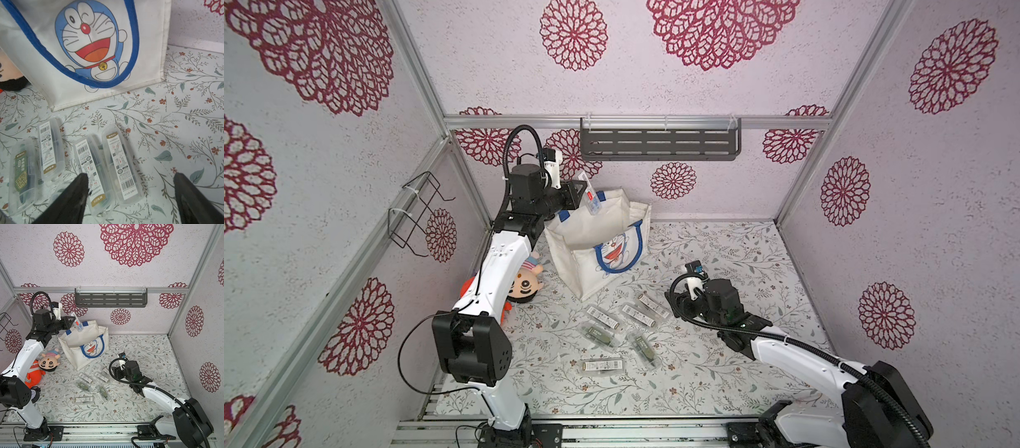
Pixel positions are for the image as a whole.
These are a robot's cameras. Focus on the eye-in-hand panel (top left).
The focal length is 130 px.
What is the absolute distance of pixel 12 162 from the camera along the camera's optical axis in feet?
0.950

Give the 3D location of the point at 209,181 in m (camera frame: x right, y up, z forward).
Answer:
(0.166, -0.111, 0.191)

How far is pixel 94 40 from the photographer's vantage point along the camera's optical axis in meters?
0.247

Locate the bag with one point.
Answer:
(41, 58)

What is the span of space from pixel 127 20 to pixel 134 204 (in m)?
0.307

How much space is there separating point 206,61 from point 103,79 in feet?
1.018

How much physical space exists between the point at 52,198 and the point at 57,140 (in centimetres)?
9.9

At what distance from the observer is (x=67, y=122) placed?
0.334 meters

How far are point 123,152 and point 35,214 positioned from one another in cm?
18.1

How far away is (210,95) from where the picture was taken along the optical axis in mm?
271

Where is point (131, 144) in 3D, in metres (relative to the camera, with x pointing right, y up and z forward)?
(0.043, -0.064, 0.262)

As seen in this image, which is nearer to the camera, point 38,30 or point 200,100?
point 38,30

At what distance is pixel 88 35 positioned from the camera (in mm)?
239

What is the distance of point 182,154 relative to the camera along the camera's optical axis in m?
0.224

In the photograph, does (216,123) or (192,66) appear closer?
(216,123)

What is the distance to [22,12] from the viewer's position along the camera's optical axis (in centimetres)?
20.1

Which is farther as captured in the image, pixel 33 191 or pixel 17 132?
pixel 17 132

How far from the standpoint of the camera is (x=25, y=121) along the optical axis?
0.370 metres
